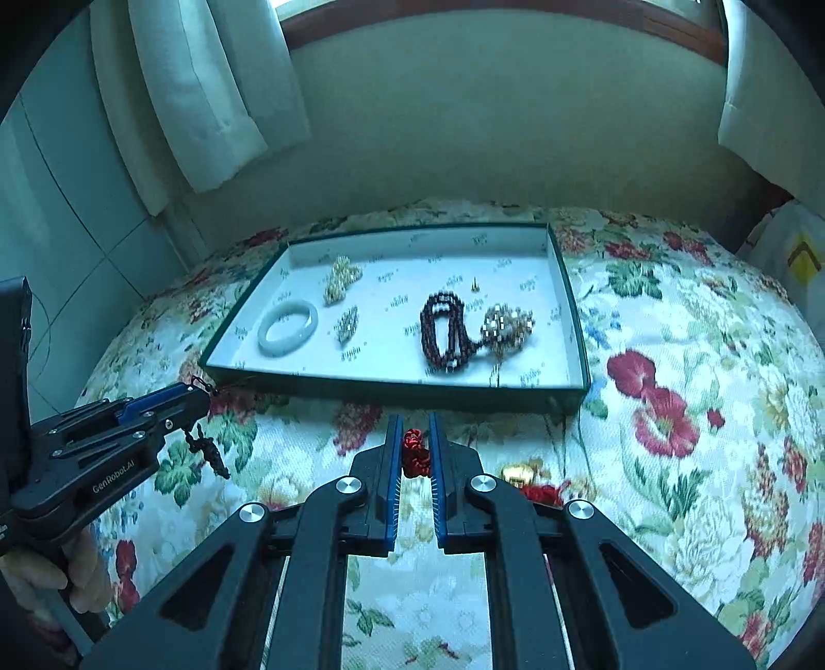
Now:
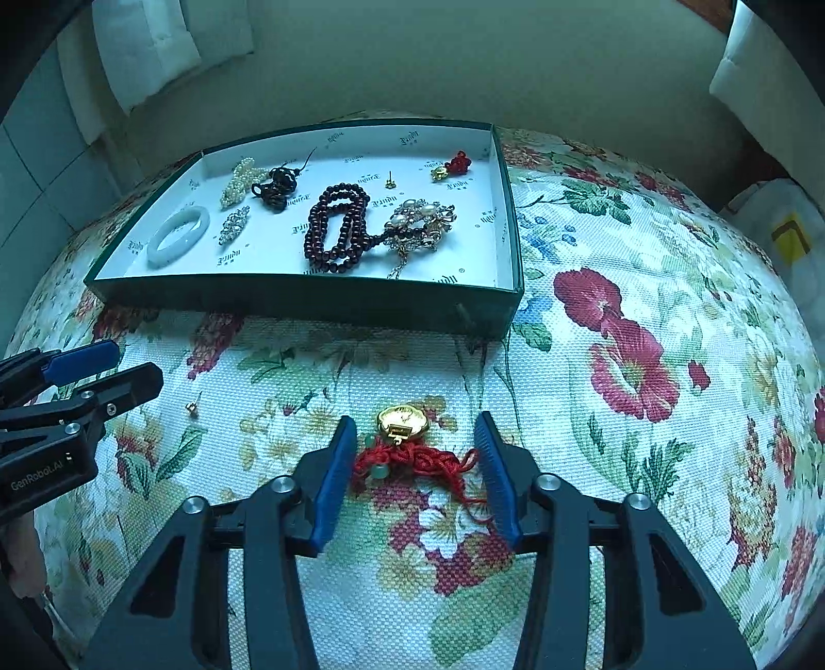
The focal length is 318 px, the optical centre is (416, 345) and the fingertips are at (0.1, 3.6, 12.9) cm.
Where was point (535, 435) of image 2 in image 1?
[600, 477]
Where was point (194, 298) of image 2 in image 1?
[328, 391]
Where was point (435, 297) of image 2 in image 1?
[532, 394]
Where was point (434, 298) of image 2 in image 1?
[531, 394]
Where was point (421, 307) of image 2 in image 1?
[522, 400]
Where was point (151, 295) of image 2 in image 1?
[279, 385]
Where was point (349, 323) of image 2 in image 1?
[469, 411]
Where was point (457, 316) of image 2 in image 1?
[547, 404]
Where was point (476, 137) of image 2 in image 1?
[535, 236]
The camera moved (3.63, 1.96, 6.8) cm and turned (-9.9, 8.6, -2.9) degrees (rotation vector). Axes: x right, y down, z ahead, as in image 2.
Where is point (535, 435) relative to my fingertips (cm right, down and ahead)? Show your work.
Same point in image 1: (600, 477)
Lens distortion: too large to triangulate
Depth by eye ≈ 12.4 cm
Right of the camera ≈ 5.1 cm
Down from the camera ≈ 3.8 cm
From the fingertips = (right, down, depth) − fingertips = (5.1, 3.8, 12.4) − (0.1, 3.6, 12.9) = (5.0, 0.2, -0.5) cm
Would closing now pinch that exact spot? maybe
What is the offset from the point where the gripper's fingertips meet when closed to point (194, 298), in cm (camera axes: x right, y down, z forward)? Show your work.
Same point in image 1: (328, 391)
Lens distortion: too large to triangulate
Depth by eye ≈ 15.2 cm
Right of the camera ≈ -13.0 cm
Down from the camera ≈ -2.7 cm
From the fingertips = (right, down, depth) − fingertips = (-13.0, -2.7, 15.2) − (0.1, 3.6, 12.9) = (-13.1, -6.3, 2.3) cm
Would closing now pinch that exact spot? no
